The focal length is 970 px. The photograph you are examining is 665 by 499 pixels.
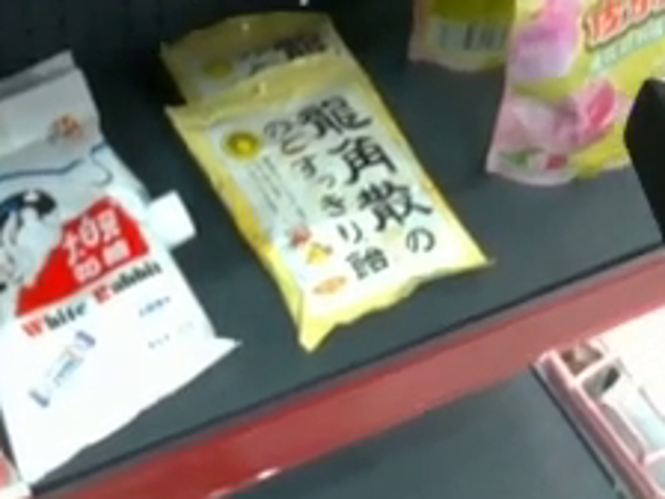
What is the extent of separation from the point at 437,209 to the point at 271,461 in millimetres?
187

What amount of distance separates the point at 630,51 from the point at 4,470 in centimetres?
43.9

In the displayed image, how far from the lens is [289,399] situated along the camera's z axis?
1.838 ft

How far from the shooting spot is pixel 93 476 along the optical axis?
1.695 ft

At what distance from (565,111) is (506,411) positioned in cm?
45.7

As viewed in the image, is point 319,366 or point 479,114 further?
point 479,114

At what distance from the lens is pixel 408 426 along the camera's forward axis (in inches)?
38.62

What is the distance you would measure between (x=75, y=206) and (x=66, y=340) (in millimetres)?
82

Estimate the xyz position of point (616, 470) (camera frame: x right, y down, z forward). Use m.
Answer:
(0.263, 0.207, 0.992)

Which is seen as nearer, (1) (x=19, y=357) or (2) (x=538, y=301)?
(1) (x=19, y=357)

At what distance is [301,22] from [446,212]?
0.195 metres

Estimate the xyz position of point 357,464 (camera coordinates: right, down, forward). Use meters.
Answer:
(0.020, 0.203, 0.954)

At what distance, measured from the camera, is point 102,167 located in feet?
1.882

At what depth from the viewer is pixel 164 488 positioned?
54.1cm

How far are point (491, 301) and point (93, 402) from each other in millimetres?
246

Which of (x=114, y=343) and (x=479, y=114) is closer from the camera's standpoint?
(x=114, y=343)

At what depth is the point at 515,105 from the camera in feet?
2.057

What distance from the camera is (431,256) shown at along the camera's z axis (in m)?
0.606

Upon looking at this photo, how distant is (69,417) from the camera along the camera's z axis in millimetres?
516

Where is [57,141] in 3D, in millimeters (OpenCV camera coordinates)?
(-170, -66, 581)

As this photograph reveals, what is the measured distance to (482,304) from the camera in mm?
609
